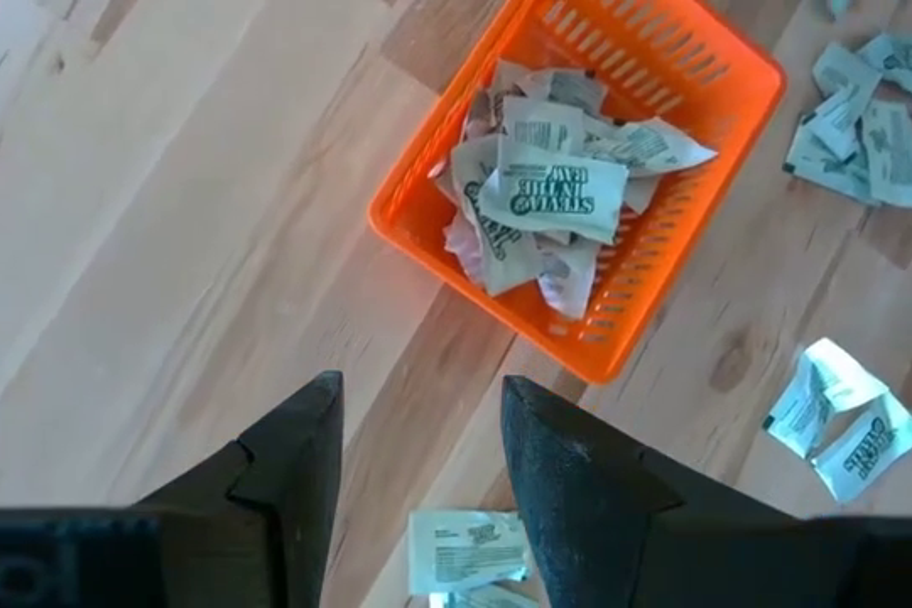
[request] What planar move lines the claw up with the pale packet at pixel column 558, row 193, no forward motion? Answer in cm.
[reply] Right by 6.0cm / up by 2.5cm.
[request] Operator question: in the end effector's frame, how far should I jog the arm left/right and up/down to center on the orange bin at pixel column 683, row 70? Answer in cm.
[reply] Right by 12.3cm / up by 7.3cm.
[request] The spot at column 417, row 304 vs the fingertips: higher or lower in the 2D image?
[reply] Higher.
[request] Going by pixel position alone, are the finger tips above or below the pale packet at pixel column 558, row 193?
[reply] Below.
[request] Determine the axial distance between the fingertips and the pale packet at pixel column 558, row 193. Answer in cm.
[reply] 12.3cm.
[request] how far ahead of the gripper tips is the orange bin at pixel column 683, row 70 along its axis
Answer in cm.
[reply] 16.5cm.
